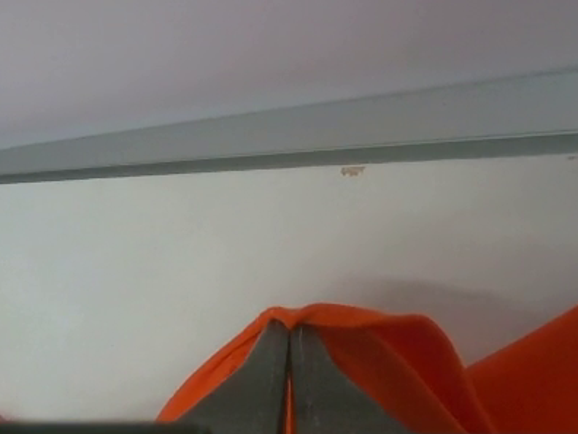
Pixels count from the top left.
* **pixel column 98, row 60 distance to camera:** 23.1 centimetres
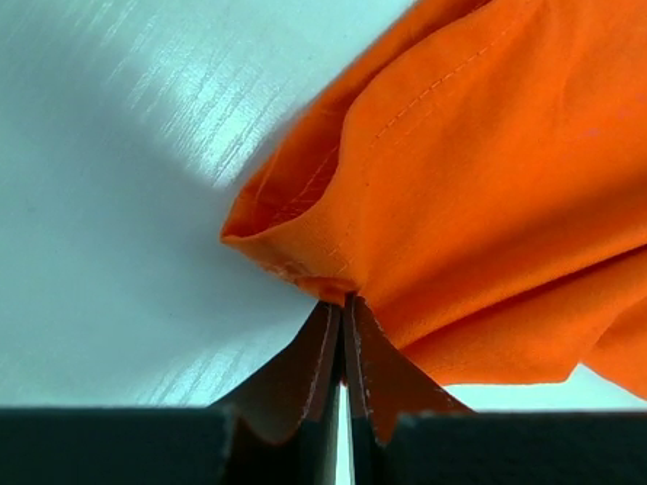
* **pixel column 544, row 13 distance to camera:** 14.5 centimetres
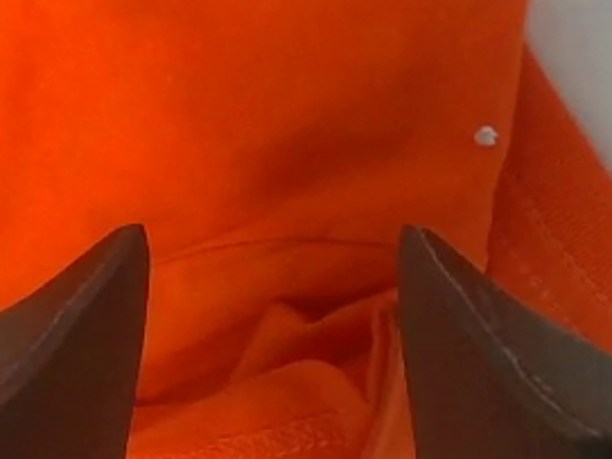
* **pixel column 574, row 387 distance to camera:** 8.4 centimetres
